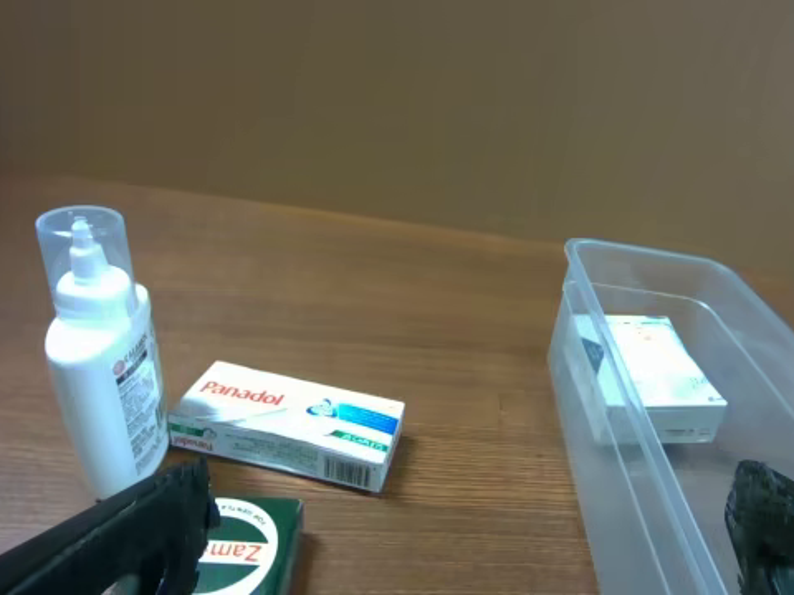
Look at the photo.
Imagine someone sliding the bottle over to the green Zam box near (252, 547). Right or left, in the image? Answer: right
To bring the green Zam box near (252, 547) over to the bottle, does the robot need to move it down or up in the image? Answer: up
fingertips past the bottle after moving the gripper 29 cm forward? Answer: yes
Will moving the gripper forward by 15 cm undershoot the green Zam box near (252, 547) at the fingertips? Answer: no
